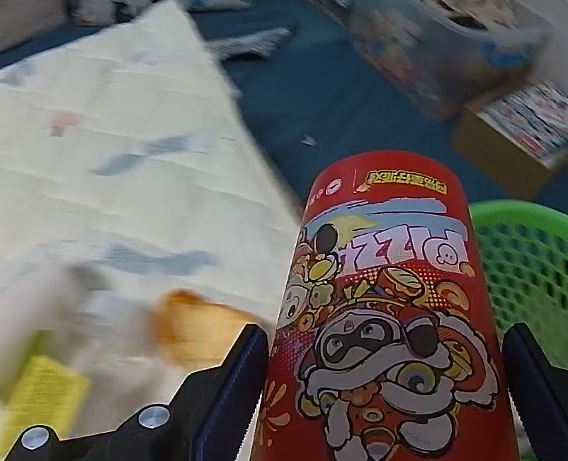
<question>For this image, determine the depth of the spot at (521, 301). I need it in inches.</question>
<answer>Looks like 18 inches.</answer>
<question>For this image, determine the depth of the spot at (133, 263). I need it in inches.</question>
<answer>Looks like 11 inches.</answer>
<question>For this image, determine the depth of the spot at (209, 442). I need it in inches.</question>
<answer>Looks like 3 inches.</answer>
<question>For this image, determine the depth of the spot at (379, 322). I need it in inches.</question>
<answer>Looks like 4 inches.</answer>
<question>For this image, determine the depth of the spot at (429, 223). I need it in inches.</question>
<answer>Looks like 4 inches.</answer>
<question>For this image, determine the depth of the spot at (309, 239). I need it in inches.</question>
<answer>Looks like 5 inches.</answer>
